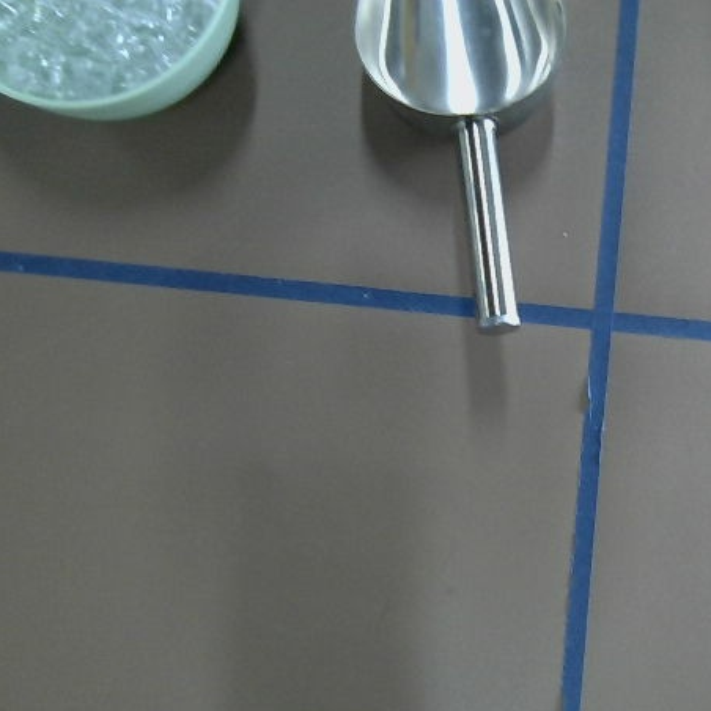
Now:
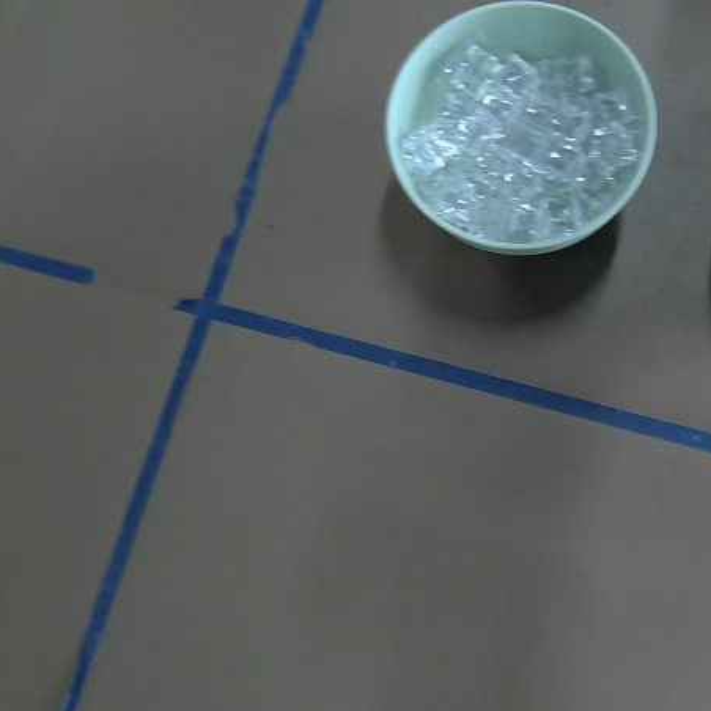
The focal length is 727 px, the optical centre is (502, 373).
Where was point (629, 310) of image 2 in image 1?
[276, 167]
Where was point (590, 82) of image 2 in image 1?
out of view
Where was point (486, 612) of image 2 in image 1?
[165, 516]
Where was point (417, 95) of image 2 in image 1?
out of view
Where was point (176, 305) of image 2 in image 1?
out of view
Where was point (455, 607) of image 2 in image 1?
[131, 517]
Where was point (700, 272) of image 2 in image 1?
[348, 114]
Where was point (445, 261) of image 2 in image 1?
[61, 142]
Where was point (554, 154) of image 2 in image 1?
out of view
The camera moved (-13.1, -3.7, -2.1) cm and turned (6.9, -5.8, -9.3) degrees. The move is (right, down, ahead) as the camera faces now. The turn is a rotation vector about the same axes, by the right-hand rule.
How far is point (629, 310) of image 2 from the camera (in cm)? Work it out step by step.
In image 1: (276, 167)
Lens distortion: small
With the camera's turn undone = (276, 167) rotated by (-6.9, 5.8, 9.3) degrees = (387, 236)
Shift in x = 387 - 629 = -242 px
Pixels from centre = 387 - 502 = -115 px
Depth = (focal length × move right - pixels from centre × move ahead) / shift = (727 × (-13.1) - (-115) × (-2.1)) / (-242) = (-9523.7 - 241.5) / (-242) = -9765.2 / (-242) = 40.4 cm
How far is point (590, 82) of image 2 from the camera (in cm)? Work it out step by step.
In image 1: out of view, so can't triangulate
Depth by eye ≈ 38.8 cm
